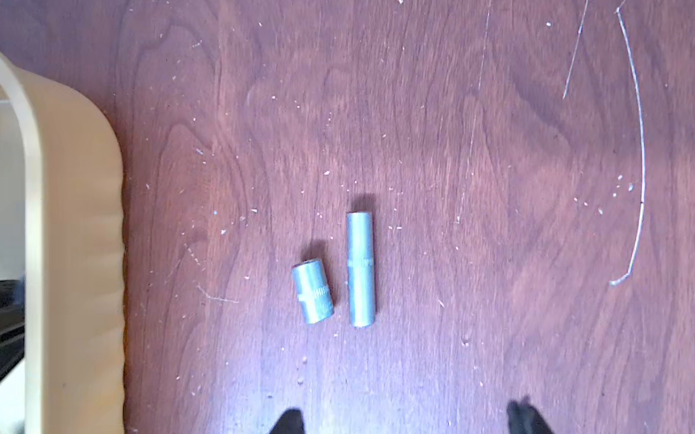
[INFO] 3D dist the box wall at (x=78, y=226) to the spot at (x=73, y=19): 4 in
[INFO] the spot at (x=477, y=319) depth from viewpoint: 8 in
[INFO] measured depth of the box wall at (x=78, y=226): 8 in
